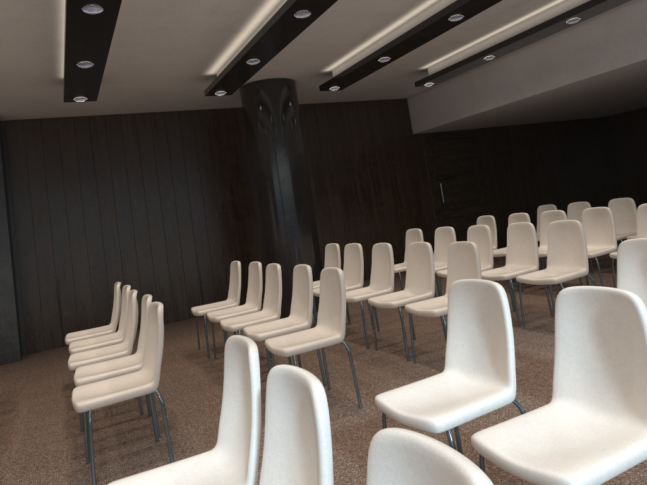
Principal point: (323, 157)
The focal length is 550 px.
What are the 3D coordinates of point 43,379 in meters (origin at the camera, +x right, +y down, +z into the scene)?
(-2.90, 2.31, 5.74)

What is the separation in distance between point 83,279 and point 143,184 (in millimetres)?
1548

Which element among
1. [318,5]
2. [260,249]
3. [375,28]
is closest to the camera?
[318,5]

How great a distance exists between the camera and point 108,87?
22.0 feet

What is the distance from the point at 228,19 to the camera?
5.05m

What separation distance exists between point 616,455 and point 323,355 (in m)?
2.66

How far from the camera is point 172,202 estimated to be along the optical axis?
8379 mm

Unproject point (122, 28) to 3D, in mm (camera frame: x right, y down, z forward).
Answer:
(-1776, -1136, 4902)

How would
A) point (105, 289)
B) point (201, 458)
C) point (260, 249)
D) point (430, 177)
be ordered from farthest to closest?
point (430, 177), point (260, 249), point (105, 289), point (201, 458)

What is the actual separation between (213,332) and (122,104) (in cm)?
368

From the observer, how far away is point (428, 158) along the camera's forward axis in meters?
10.5

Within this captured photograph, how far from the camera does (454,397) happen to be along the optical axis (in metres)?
2.35

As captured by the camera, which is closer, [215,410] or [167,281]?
[215,410]

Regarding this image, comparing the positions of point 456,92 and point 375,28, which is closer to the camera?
point 375,28

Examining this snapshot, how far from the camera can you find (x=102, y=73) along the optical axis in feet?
17.5

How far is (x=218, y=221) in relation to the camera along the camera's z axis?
28.3ft

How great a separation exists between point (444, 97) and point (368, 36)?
3694mm

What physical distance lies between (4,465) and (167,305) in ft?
15.0

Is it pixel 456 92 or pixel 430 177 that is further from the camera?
pixel 430 177

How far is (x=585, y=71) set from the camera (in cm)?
701

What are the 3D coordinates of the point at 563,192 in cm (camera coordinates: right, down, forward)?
(517, 76, 1192)

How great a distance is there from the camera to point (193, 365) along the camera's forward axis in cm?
542

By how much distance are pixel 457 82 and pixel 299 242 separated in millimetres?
3962
